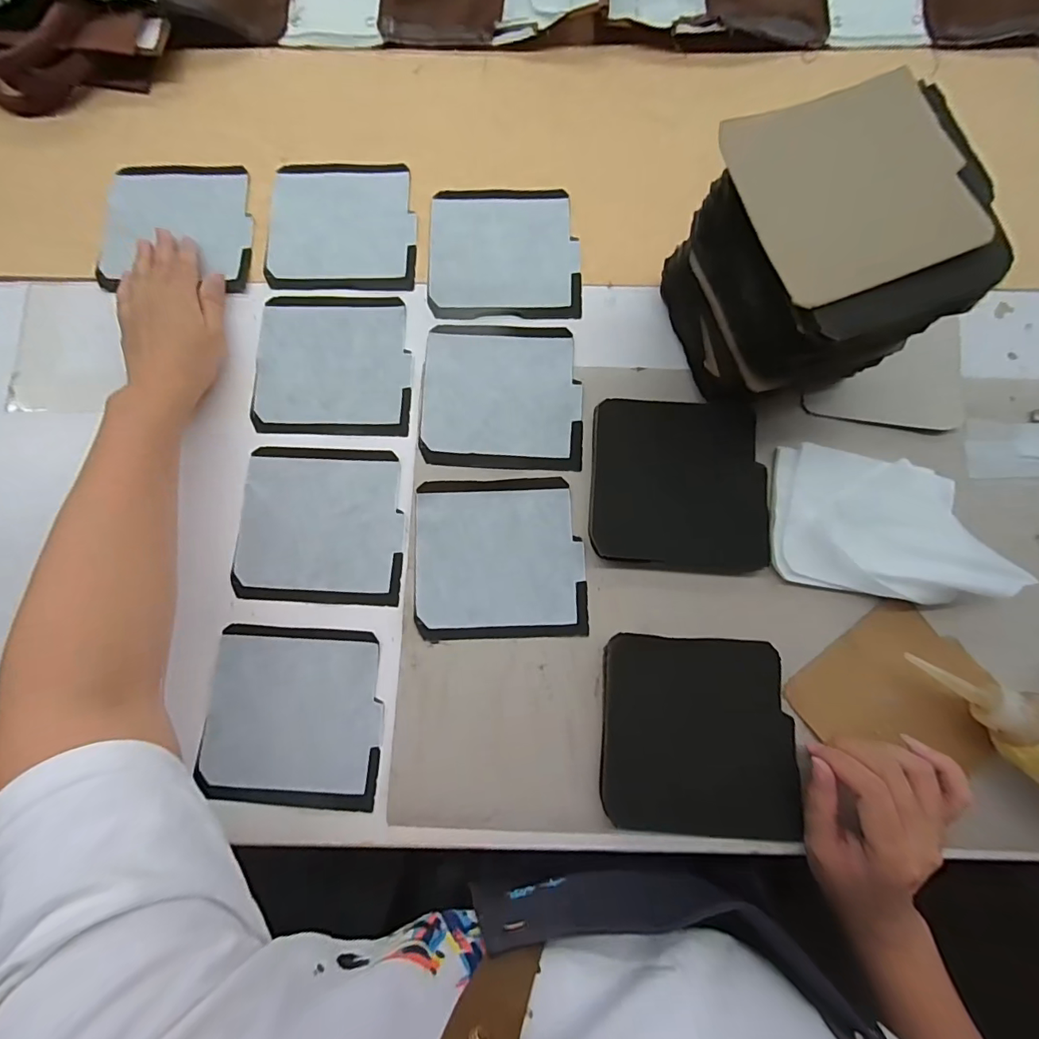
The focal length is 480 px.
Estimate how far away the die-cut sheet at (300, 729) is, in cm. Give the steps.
Edges: (204, 722), (383, 722)
Physical span ≈ 13.7 cm
Span in the image = 383 - 204 = 179 px
Depth = focal length · physical span / span in the image = 480 · 13.7 / 179 = 36.7 cm
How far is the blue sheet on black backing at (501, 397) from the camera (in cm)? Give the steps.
Edges: (420, 397), (582, 397)
Physical span ≈ 13.8 cm
Span in the image = 582 - 420 = 162 px
Depth = focal length · physical span / span in the image = 480 · 13.8 / 162 = 40.9 cm
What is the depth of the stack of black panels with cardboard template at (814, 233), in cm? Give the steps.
Edges: (660, 288), (994, 187)
Physical span ≈ 25.3 cm
Span in the image = √((994 - 660)² + (288 - 187)²) = 349 px
Depth = focal length · physical span / span in the image = 480 · 25.3 / 349 = 34.8 cm
